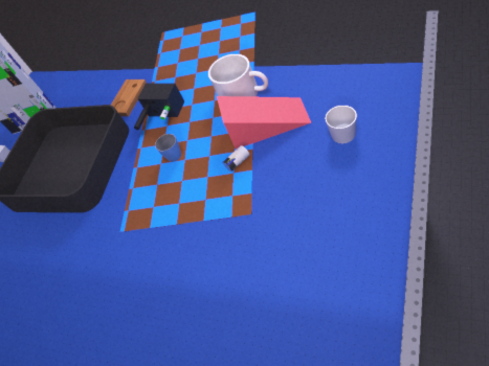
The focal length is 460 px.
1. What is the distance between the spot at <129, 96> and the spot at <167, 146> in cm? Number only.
22.5
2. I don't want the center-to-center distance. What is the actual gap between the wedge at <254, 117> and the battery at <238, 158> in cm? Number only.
1.2
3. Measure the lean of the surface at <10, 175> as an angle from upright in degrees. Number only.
0
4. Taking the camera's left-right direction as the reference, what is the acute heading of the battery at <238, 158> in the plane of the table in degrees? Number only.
42
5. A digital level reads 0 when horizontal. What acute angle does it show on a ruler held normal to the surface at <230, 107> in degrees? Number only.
64
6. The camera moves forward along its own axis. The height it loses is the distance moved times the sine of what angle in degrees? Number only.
51
